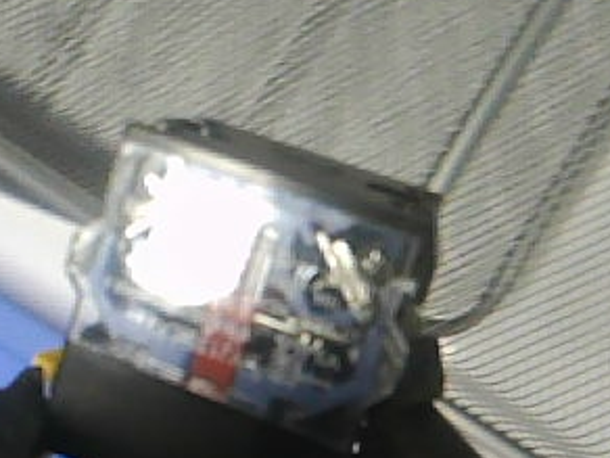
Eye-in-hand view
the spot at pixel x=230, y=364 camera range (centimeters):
10.6
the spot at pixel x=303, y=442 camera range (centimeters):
10.6
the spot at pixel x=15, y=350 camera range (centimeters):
41.6
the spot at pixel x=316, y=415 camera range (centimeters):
10.6
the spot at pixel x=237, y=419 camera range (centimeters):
10.6
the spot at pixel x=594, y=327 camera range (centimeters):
40.2
